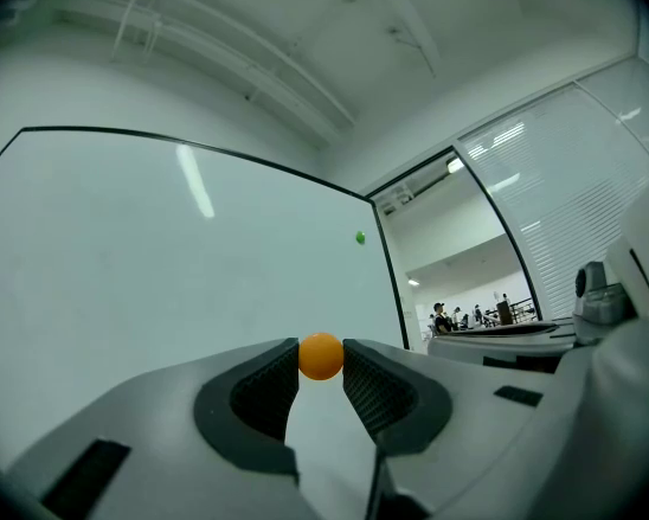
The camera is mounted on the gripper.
The spot at pixel column 320, row 357 — depth? No need to be exact. -> 11 cm
Find the distance between the spot at column 367, row 312 and the camera. No need to be exact. -> 38 cm
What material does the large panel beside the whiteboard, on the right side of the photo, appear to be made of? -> It appears to be made of glass, as it is smooth and shows reflections of lights.
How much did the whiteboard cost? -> The photo does not show its price.
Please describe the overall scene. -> A gripper holds a small orange ball between its dark, textured fingers in front of a large whiteboard with a black frame. A small green object is on the board, and the surrounding room has white walls and a white ceiling. To the right, an opening reveals another area where several people are visible in the distance.
